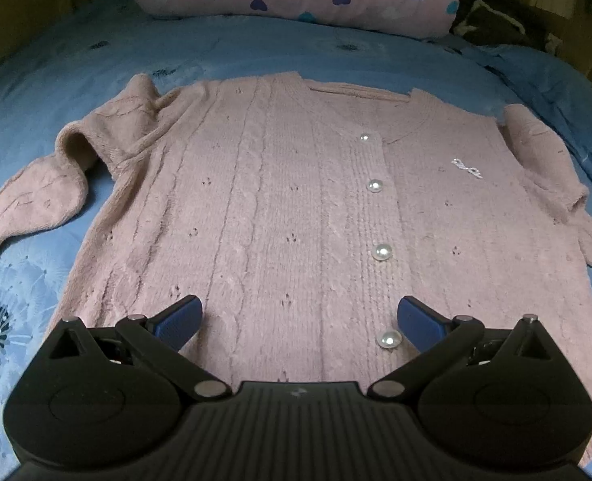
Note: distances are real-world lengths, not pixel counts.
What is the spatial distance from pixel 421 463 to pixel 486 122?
438mm

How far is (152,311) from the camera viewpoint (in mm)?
161

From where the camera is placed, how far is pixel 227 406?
0.182 feet

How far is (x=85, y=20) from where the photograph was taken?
690mm

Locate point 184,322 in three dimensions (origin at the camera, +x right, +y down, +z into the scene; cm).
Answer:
(-4.9, 3.7, 12.4)

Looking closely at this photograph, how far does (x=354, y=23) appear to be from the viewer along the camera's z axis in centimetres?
58.6

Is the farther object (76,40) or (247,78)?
(76,40)

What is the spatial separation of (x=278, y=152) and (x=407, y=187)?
0.12 metres

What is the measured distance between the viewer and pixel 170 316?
0.11 metres

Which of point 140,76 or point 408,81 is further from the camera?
point 408,81

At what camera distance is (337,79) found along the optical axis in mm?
380

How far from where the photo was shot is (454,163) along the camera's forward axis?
279mm

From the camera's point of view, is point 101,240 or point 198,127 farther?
point 198,127

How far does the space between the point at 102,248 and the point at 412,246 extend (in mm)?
224

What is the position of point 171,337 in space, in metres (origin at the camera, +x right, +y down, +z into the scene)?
(-0.050, 0.039, 0.110)

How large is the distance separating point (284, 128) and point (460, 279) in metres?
0.21

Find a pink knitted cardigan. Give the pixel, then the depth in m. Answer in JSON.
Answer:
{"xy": [284, 200], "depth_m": 0.227}

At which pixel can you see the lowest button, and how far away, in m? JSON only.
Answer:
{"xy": [389, 338], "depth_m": 0.162}

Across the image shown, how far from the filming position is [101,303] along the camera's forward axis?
6.08 inches

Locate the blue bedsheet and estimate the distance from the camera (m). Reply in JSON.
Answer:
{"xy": [260, 47], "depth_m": 0.457}
